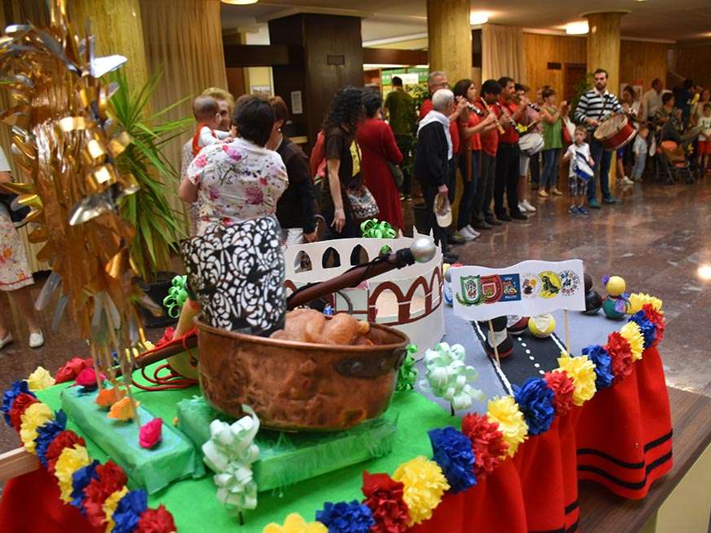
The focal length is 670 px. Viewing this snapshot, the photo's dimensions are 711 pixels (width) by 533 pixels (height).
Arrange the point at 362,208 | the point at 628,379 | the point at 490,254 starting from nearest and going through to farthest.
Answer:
the point at 628,379 → the point at 362,208 → the point at 490,254

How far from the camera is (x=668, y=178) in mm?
10163

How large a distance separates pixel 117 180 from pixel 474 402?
100cm

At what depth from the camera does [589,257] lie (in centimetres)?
552

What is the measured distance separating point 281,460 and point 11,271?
10.9 feet

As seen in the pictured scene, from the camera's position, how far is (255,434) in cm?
112

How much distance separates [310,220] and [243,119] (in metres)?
1.92

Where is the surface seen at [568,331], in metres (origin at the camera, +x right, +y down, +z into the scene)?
(0.59, 0.18, 1.85)

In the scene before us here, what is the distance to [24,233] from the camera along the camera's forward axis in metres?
5.57

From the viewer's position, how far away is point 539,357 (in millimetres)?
1909

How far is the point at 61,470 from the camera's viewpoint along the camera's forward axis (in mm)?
1322

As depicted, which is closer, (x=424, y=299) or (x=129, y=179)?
(x=129, y=179)

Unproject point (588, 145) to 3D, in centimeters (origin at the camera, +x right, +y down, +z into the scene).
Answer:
(266, -138, 759)

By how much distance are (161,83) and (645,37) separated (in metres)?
11.9

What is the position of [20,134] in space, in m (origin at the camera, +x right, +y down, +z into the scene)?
(-0.59, -0.23, 1.18)

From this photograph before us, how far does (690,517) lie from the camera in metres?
2.09

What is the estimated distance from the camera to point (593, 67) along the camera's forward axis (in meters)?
9.80

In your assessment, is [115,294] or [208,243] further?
[208,243]

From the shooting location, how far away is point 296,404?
1143 millimetres

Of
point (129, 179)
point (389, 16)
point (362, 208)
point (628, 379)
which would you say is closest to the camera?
point (129, 179)

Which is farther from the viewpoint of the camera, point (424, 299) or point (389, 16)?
point (389, 16)

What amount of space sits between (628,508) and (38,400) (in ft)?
5.16

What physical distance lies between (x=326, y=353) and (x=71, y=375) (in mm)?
983
